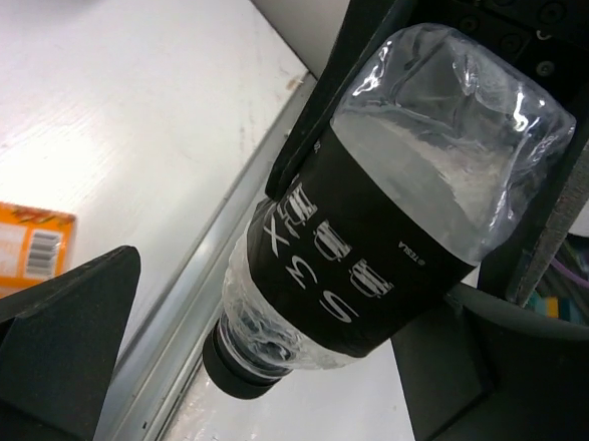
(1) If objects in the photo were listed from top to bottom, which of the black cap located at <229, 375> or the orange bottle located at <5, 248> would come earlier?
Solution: The orange bottle.
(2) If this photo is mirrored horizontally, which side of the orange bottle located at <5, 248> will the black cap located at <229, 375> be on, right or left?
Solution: Left.
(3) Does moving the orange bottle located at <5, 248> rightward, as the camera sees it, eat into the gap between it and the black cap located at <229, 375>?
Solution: Yes.
